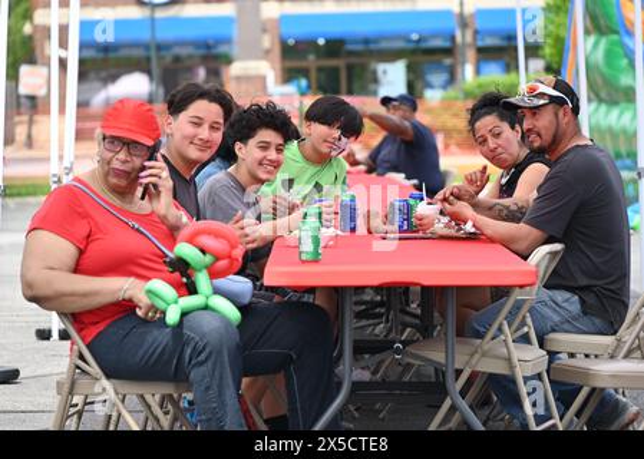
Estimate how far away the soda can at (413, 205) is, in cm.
694.5
